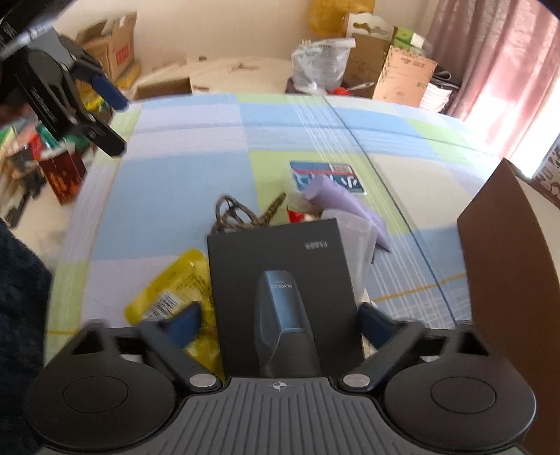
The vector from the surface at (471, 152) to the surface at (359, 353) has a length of twenty-one inches.
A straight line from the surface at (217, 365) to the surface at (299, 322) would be three inches long.
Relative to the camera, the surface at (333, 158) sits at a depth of twelve inches.
